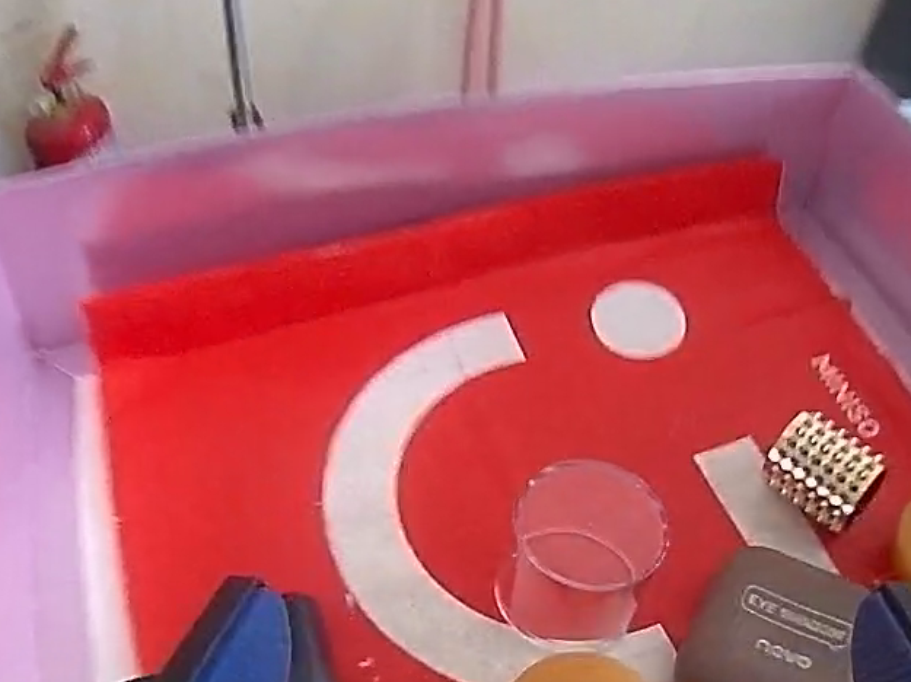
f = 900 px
Vertical direction of the grey eyeshadow case at pixel column 771, row 666 from the gold studded cylinder in the frame: down
Horizontal centring requires the grey eyeshadow case at pixel column 771, row 666 to move toward the left.
the way the gold studded cylinder has to move sideways to be horizontally centred in the shot: left.
